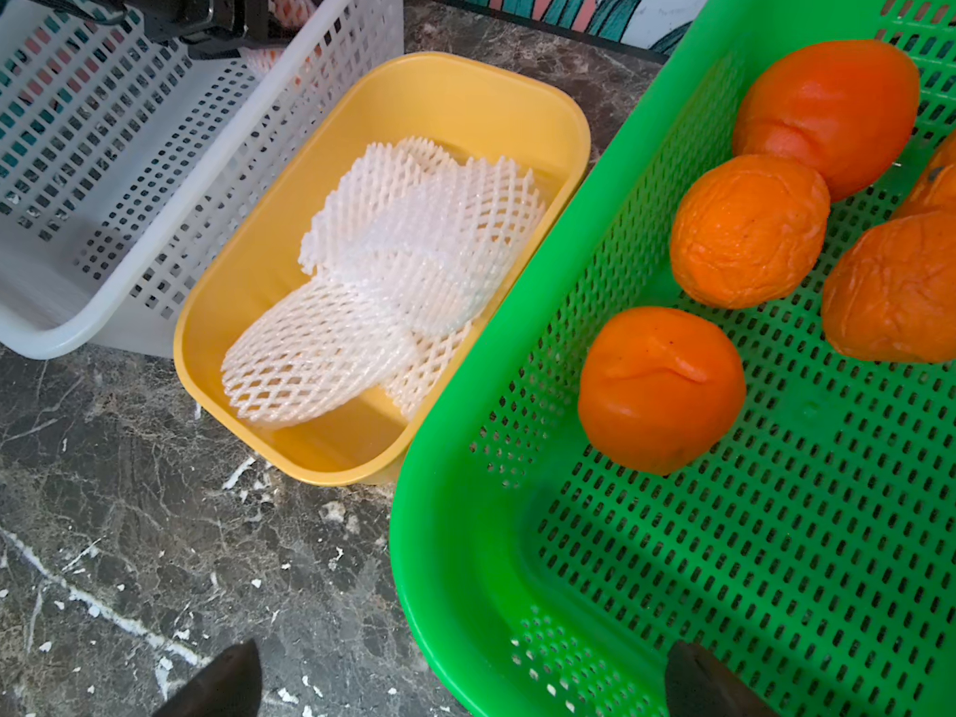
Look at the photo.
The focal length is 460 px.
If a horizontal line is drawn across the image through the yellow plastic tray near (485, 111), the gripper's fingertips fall below it.
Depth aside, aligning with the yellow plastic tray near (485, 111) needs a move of 0.5 inches right and 4.5 inches up.
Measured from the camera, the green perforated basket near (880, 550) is 8.5 inches away.
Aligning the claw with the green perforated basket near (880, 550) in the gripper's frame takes 7.8 inches right and 2.6 inches down.
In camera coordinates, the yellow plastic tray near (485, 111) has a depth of 11.2 inches.
